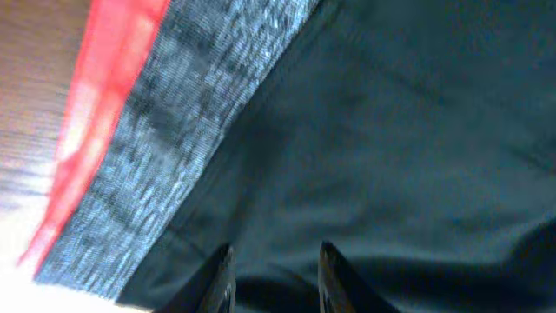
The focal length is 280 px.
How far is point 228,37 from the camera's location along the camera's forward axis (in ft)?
0.307

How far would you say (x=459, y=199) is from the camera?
0.130 meters

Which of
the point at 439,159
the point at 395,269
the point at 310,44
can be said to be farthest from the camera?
the point at 395,269

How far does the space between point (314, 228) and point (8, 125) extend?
0.449 feet

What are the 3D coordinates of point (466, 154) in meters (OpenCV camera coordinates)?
(0.079, -0.001, 0.119)

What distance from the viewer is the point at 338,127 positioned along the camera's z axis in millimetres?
112

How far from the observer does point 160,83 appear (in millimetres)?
100

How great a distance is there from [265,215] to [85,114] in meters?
0.083

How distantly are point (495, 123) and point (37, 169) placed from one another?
0.193 meters

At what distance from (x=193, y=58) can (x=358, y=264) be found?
4.91 inches

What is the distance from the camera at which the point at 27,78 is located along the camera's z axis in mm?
104

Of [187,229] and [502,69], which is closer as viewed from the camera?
[502,69]

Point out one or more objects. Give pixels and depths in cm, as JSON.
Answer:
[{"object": "waistband", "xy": [174, 130], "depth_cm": 10.9}]

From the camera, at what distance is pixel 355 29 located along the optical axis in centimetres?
9.4

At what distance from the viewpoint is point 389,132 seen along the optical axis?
114 millimetres

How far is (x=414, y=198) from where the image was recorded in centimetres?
13.0

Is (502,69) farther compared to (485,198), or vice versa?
(485,198)

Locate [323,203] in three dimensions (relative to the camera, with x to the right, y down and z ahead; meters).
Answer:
(0.020, 0.021, 0.128)
